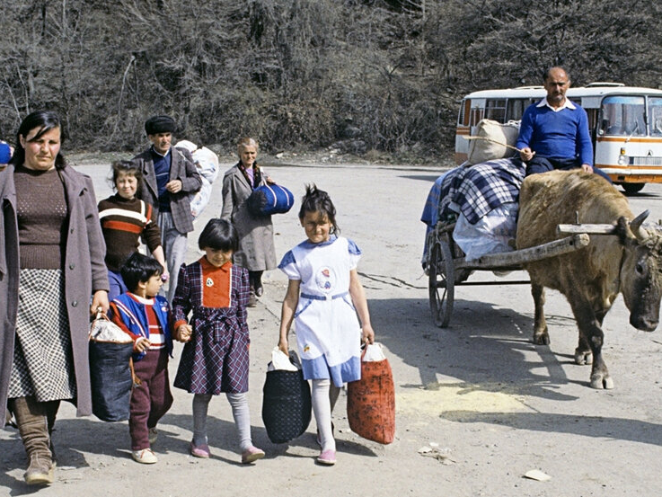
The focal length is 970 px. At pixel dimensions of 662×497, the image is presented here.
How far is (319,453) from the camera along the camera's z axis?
5431 millimetres

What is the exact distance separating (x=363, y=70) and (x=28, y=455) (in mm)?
38509

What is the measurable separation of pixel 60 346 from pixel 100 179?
2383 centimetres

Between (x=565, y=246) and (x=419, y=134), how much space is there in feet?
106

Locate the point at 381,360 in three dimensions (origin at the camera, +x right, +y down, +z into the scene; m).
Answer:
(0.28, 0.63, 5.42)

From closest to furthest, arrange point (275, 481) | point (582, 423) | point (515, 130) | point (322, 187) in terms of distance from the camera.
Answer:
point (275, 481)
point (582, 423)
point (515, 130)
point (322, 187)

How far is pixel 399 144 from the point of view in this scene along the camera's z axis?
3830 cm

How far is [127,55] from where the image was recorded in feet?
138

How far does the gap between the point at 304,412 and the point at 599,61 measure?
33760mm

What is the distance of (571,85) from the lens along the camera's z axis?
35.8 m

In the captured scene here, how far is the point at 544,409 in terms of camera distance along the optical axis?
631 cm

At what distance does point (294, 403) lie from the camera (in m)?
5.30

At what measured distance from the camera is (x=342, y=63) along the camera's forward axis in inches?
1667

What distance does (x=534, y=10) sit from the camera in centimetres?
3672

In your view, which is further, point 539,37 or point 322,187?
point 539,37

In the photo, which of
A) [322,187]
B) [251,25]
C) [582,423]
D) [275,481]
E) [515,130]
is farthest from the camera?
[251,25]

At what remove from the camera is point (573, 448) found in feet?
18.0

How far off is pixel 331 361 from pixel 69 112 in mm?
39449

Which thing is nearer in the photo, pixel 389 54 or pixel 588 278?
pixel 588 278

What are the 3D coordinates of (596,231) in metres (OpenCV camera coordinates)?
(1.80, -0.12, 6.50)

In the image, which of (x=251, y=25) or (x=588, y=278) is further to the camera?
(x=251, y=25)

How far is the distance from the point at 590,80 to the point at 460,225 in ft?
98.2

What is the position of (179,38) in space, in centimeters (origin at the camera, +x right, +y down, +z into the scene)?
(-650, -901, 4172)
